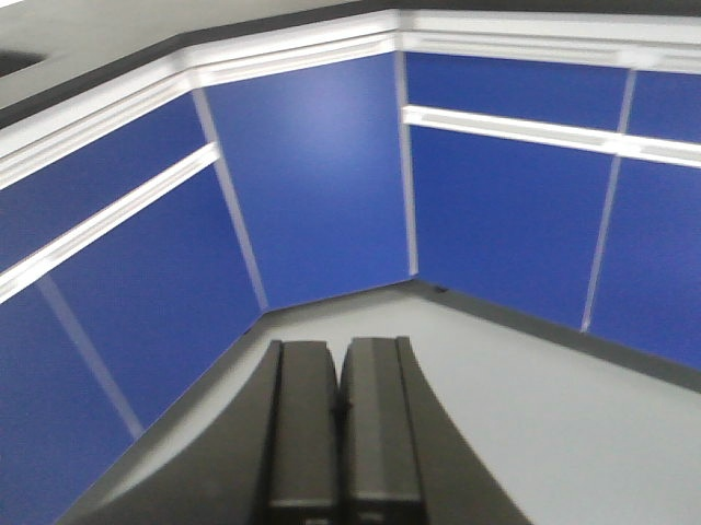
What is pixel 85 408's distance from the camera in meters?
0.95

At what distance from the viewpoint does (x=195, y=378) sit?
1176 mm

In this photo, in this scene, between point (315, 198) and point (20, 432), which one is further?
point (315, 198)

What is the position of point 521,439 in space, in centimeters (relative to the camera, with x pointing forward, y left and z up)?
(106.0, -35.7, -39.1)

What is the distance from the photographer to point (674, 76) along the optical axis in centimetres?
78.4

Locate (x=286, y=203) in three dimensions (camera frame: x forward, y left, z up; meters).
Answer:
(1.161, 0.112, 0.075)

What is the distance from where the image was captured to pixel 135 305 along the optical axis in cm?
99.2

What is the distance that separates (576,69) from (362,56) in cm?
36.8

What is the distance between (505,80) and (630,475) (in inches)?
29.02

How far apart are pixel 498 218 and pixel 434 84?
304mm

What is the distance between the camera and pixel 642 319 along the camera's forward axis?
3.469 ft

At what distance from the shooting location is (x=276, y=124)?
1.05 metres

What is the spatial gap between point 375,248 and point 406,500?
47.47 inches

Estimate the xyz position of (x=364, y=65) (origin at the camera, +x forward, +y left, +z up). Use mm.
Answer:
(1011, -48, 325)

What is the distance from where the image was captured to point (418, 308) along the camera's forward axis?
1370 millimetres

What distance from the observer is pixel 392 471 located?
0.08 m

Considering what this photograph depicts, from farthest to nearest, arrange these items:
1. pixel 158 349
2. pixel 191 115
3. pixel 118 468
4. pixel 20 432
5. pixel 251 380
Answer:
pixel 118 468 → pixel 158 349 → pixel 191 115 → pixel 20 432 → pixel 251 380

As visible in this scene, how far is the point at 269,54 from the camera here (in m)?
0.97

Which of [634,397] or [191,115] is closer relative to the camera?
[191,115]

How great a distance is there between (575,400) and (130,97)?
1017 millimetres

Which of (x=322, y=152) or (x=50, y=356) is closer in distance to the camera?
(x=50, y=356)

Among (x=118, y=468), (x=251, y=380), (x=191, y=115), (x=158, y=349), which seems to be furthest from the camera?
(x=118, y=468)

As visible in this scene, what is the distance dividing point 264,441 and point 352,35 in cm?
97.4
